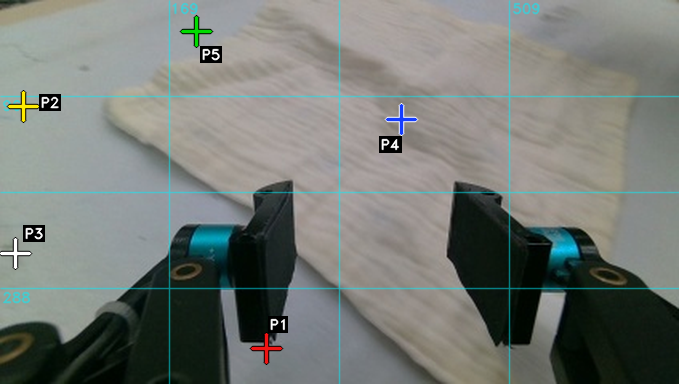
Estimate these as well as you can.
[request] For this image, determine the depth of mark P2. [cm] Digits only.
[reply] 21.7
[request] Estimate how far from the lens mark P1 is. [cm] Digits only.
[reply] 13.9
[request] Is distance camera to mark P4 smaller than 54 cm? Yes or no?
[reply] yes
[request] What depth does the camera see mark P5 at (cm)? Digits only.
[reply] 28.4
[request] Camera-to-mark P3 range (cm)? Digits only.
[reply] 15.7
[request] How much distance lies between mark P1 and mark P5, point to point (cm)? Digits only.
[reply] 25.8
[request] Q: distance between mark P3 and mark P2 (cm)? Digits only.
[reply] 11.4
